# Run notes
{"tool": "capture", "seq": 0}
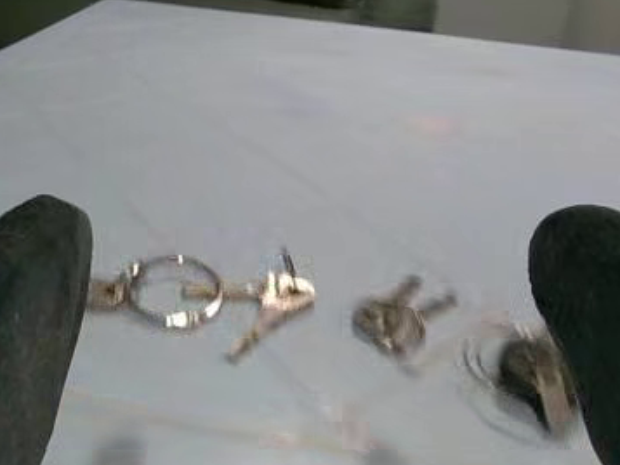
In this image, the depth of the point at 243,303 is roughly 11.5 inches.
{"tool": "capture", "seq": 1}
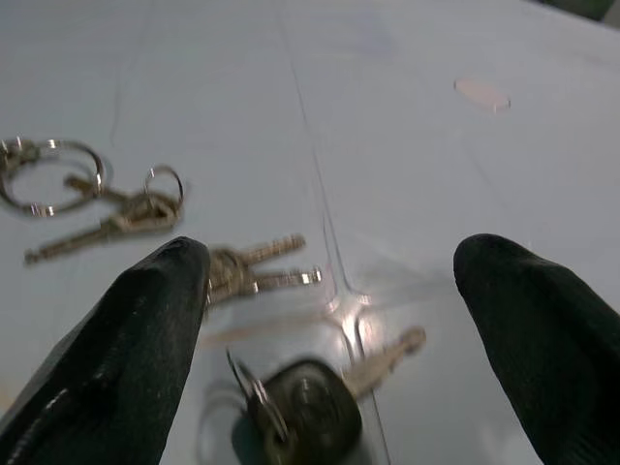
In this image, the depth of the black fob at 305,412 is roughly 4.8 inches.
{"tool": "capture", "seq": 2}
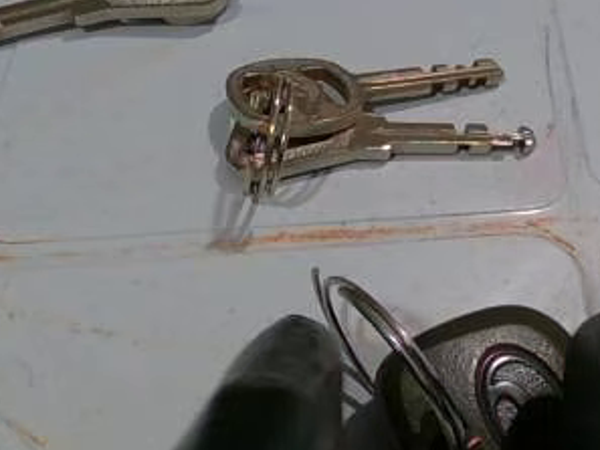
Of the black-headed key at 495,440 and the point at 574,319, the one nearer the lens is the black-headed key at 495,440.
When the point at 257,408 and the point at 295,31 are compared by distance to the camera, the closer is the point at 257,408.
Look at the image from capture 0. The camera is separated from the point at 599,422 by 3.5 inches.
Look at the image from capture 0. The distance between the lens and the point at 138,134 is 17.6 inches.
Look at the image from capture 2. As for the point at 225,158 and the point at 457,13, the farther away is the point at 457,13.
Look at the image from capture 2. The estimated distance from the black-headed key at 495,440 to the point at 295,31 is 3.8 inches.
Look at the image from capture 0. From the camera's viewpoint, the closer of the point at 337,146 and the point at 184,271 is the point at 184,271.
